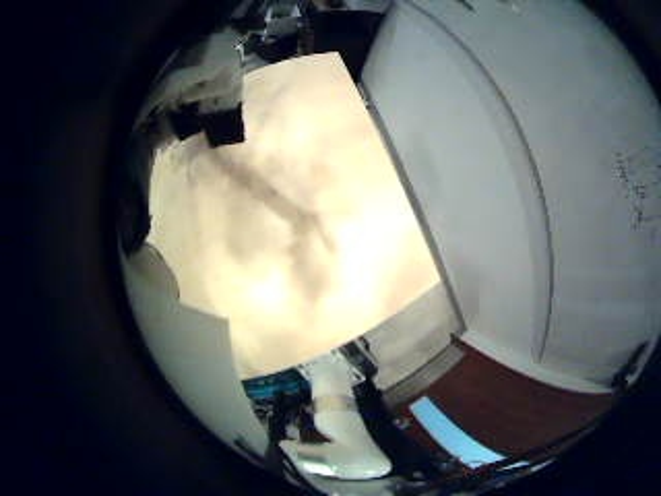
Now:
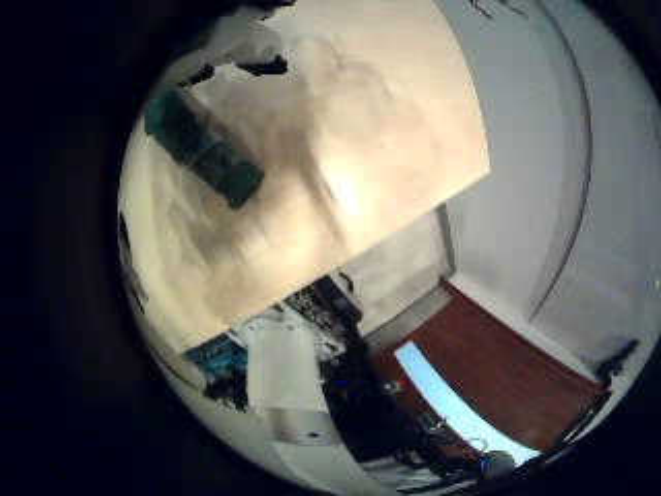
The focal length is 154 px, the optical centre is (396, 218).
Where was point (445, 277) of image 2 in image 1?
[456, 335]
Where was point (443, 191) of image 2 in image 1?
[411, 298]
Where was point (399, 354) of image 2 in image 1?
[414, 407]
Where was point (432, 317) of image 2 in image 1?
[447, 373]
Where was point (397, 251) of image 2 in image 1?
[409, 315]
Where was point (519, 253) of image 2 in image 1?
[513, 307]
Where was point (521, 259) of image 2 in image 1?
[516, 312]
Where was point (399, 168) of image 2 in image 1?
[389, 295]
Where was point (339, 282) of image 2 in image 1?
[358, 343]
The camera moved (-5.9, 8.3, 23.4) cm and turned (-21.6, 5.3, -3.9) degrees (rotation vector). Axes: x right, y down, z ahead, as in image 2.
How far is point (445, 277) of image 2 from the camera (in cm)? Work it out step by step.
Match in image 1: (456, 335)
Lens distortion: too large to triangulate
Depth ≈ 138.7 cm
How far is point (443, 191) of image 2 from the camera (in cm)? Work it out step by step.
Match in image 1: (411, 298)
Lens distortion: small
Corrected for the turn = (411, 298) rotated by (21.6, -5.3, 3.9) degrees = (393, 234)
Shift in x = 393 − 443 = -50 px
Pixels from centre = 393 − 396 = -3 px
Depth = (focal length × move right − pixels from centre × move ahead) ÷ shift = (154 × (-5.9) − (-3) × 23.4) ÷ (-50) = (-908.6 − (-70.2)) ÷ (-50) = -838.4 ÷ (-50) = 16.8 cm
